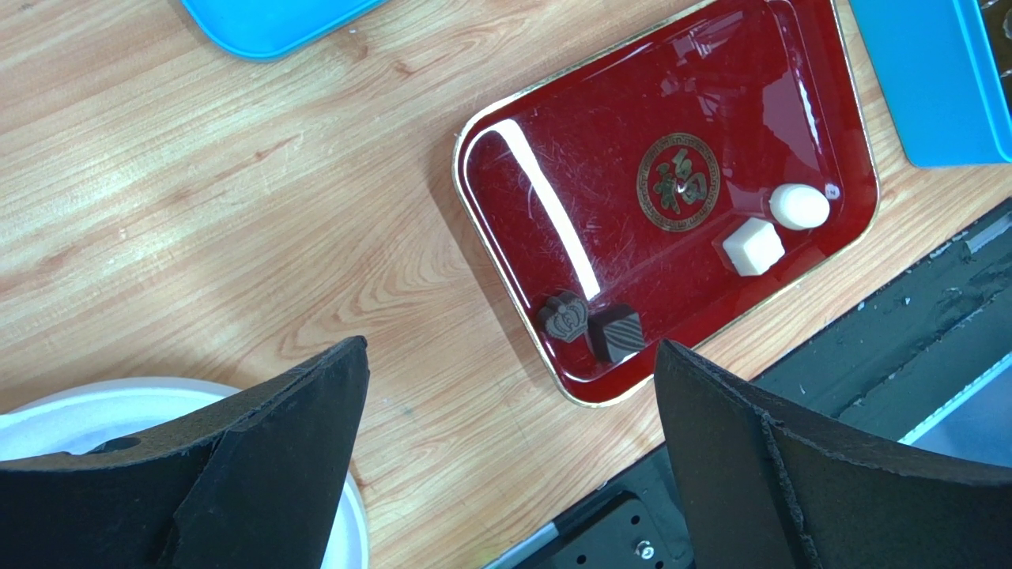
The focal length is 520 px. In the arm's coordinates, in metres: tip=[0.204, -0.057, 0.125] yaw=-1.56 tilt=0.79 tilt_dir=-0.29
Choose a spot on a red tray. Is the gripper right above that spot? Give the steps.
Red tray: at (722, 89)
Where the gripper would land: (445, 295)
Offset right in the image ≈ 0.158 m
Offset up in the image ≈ 0.114 m
Image right, in the arm's axes = (cos(yaw), sin(yaw)) = (cos(-1.56), sin(-1.56)) = (0.011, -1.000)
Image up, in the arm's axes = (-sin(yaw), cos(yaw)) = (1.000, 0.011)
Move = offset right · image right + offset up · image up = 0.158 · (0.011, -1.000) + 0.114 · (1.000, 0.011) = (0.116, -0.157) m
New position = tip + move = (0.204, -0.057) + (0.116, -0.157) = (0.320, -0.214) m
Distance to move = √(0.116² + (-0.157)²) = 0.195 m
Lined up (within 0.02 m)? 0.195 ≥ 0.02, so no
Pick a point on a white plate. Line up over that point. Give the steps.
White plate: at (92, 413)
Where the gripper would land: (445, 295)
Offset right in the image ≈ -0.149 m
Offset up in the image ≈ -0.042 m
Image right, in the arm's axes = (cos(yaw), sin(yaw)) = (cos(-1.56), sin(-1.56)) = (0.011, -1.000)
Image up, in the arm's axes = (-sin(yaw), cos(yaw)) = (1.000, 0.011)
Move = offset right · image right + offset up · image up = -0.149 · (0.011, -1.000) + (-0.042) · (1.000, 0.011) = (-0.044, 0.149) m
New position = tip + move = (0.204, -0.057) + (-0.044, 0.149) = (0.160, 0.092) m
Distance to move = √((-0.044)² + 0.149²) = 0.155 m
Already lined up (within 0.02 m)? 0.155 ≥ 0.02, so no
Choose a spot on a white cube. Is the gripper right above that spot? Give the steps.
White cube: at (753, 246)
Where the gripper would land: (445, 295)
Offset right in the image ≈ 0.175 m
Offset up in the image ≈ 0.026 m
Image right, in the arm's axes = (cos(yaw), sin(yaw)) = (cos(-1.56), sin(-1.56)) = (0.011, -1.000)
Image up, in the arm's axes = (-sin(yaw), cos(yaw)) = (1.000, 0.011)
Move = offset right · image right + offset up · image up = 0.175 · (0.011, -1.000) + 0.026 · (1.000, 0.011) = (0.028, -0.175) m
New position = tip + move = (0.204, -0.057) + (0.028, -0.175) = (0.232, -0.232) m
Distance to move = √(0.028² + (-0.175)²) = 0.177 m
Lined up (within 0.02 m)? 0.177 ≥ 0.02, so no
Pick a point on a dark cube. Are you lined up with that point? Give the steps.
Dark cube: at (613, 326)
Where the gripper would land: (445, 295)
Offset right in the image ≈ 0.088 m
Offset up in the image ≈ -0.017 m
Image right, in the arm's axes = (cos(yaw), sin(yaw)) = (cos(-1.56), sin(-1.56)) = (0.011, -1.000)
Image up, in the arm's axes = (-sin(yaw), cos(yaw)) = (1.000, 0.011)
Move = offset right · image right + offset up · image up = 0.088 · (0.011, -1.000) + (-0.017) · (1.000, 0.011) = (-0.016, -0.088) m
New position = tip + move = (0.204, -0.057) + (-0.016, -0.088) = (0.188, -0.145) m
Distance to move = √((-0.016)² + (-0.088)²) = 0.089 m
Lined up (within 0.02 m)? 0.089 ≥ 0.02, so no
